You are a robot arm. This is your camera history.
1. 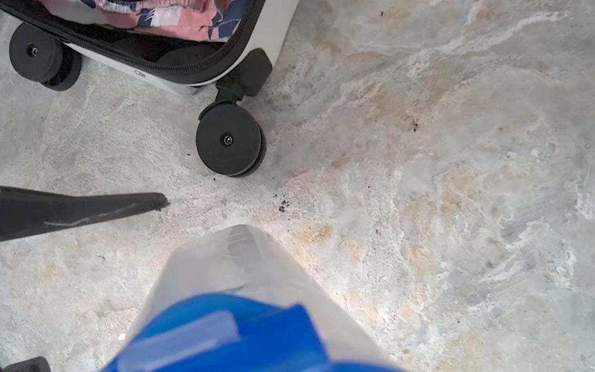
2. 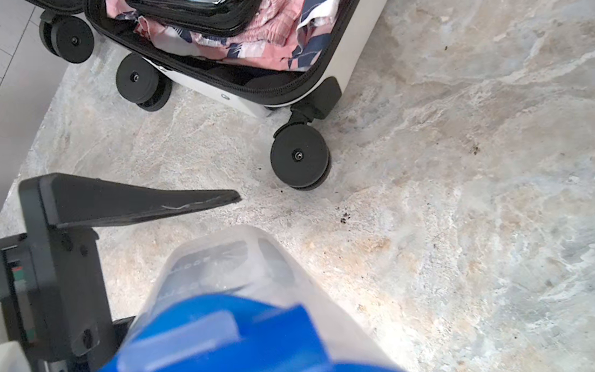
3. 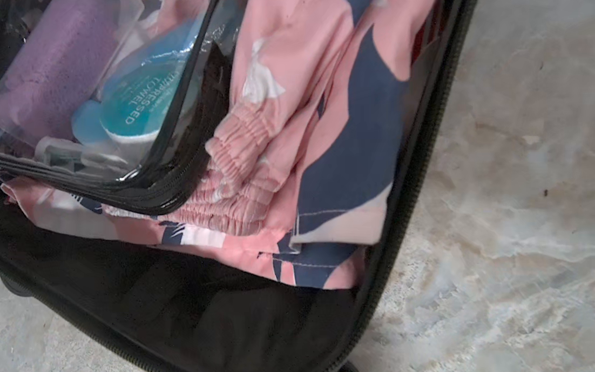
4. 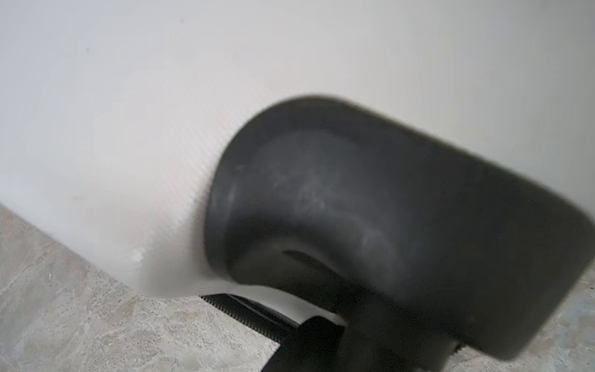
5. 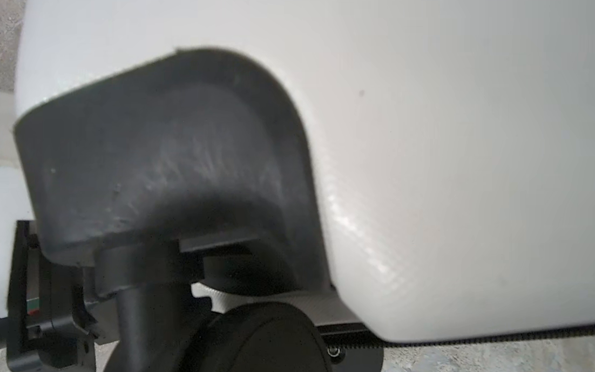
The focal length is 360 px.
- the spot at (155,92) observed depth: 68 millimeters
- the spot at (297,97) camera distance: 62 millimeters
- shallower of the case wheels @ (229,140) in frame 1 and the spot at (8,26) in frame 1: The case wheels @ (229,140) in frame 1
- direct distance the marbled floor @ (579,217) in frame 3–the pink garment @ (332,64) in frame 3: 163 millimeters
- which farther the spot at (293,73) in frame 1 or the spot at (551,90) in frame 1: The spot at (293,73) in frame 1
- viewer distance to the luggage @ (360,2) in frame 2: 332 millimeters
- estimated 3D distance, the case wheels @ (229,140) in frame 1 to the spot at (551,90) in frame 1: 262 millimeters
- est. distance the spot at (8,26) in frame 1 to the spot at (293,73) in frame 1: 389 millimeters
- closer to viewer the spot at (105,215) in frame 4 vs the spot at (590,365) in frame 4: The spot at (105,215) in frame 4
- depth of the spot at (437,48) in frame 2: 392 millimeters
